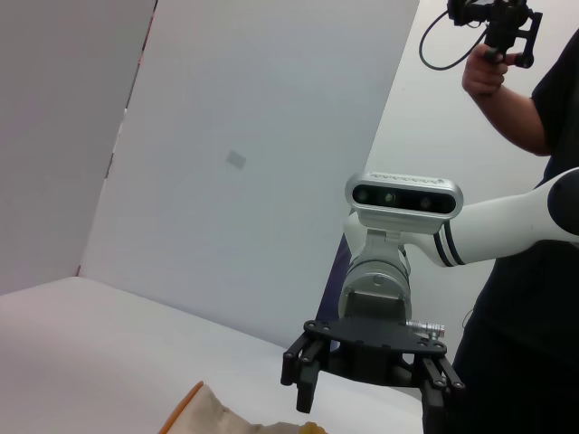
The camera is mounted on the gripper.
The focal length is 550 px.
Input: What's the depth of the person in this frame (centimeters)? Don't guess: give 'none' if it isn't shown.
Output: 84.7 cm
